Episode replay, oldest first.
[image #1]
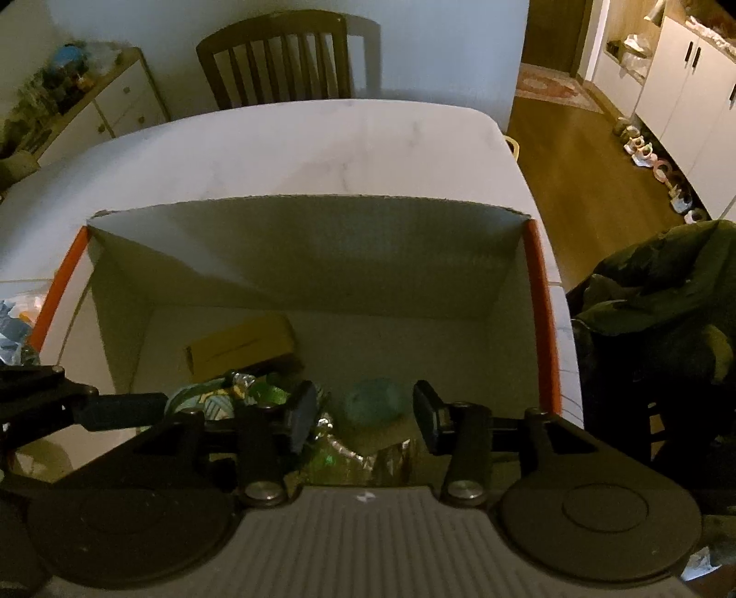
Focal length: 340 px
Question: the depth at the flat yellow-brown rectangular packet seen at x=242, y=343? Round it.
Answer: 21 cm

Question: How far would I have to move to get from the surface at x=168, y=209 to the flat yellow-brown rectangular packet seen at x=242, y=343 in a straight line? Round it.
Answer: 9 cm

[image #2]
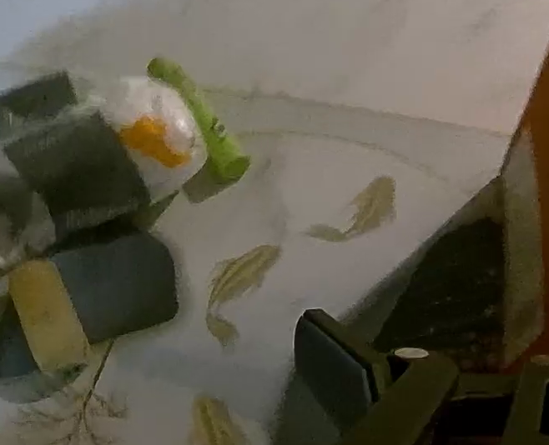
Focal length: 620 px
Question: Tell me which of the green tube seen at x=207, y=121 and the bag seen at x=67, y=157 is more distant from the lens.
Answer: the green tube

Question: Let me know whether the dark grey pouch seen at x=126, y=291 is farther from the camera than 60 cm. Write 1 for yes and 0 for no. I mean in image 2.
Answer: 0

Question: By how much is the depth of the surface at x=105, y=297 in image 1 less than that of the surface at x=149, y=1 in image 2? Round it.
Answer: 17 cm

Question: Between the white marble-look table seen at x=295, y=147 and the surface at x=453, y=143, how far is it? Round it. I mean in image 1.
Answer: 18 cm

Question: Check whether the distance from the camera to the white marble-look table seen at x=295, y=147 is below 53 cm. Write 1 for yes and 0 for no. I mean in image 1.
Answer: 1

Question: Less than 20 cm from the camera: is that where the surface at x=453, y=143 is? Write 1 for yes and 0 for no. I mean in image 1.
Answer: 0

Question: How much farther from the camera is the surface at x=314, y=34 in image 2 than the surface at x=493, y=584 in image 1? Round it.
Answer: 33 cm

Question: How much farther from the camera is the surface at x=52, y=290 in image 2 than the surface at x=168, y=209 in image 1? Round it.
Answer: 7 cm

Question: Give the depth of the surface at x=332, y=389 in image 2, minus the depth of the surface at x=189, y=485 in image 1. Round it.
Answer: 7 cm

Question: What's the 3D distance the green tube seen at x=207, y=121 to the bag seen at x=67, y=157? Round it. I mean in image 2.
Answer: 7 cm

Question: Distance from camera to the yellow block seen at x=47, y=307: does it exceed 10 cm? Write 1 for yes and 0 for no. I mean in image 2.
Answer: 1

